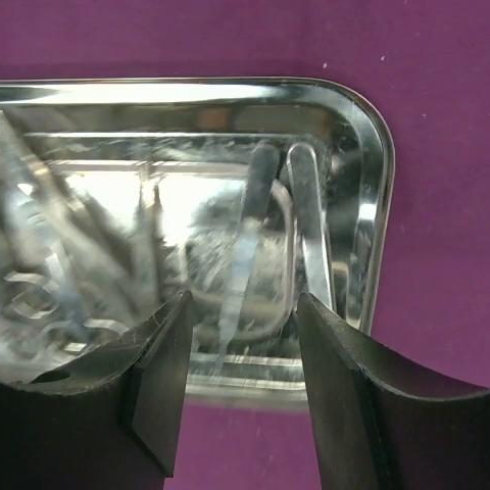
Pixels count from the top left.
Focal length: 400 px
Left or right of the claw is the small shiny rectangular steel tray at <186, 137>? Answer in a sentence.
Relative to my fingers, the small shiny rectangular steel tray at <186, 137> is on my left.
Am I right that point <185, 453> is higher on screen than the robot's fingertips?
No.
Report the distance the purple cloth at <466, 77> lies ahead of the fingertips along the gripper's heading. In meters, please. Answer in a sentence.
In the gripper's forward direction, the gap from the tips to the purple cloth at <466, 77> measures 0.056 m.
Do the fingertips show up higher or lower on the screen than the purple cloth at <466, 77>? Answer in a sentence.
In the picture, the fingertips appear lower than the purple cloth at <466, 77>.
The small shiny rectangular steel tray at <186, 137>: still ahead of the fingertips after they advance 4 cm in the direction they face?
Yes.
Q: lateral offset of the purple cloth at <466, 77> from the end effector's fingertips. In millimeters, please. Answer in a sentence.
The lateral shift required before the jaws line up with the purple cloth at <466, 77> is 79 mm right.
